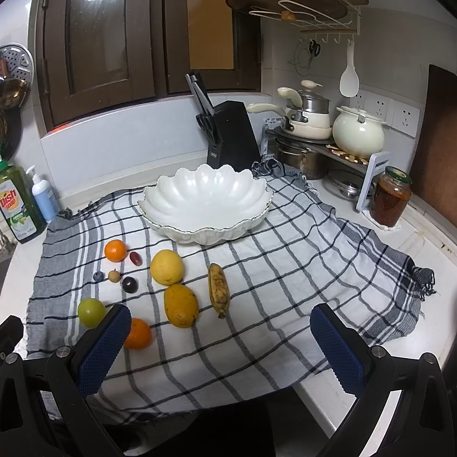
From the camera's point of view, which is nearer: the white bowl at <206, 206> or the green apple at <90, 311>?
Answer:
The green apple, by the look of it.
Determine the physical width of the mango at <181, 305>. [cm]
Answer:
That'd be about 4.8 cm.
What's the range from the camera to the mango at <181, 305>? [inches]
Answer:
It's 11.2 in away.
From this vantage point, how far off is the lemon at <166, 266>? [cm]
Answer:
Roughly 32.6 cm.
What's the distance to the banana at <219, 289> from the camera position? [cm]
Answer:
Close to 31.6 cm.
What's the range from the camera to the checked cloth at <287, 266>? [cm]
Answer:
37.5 cm.
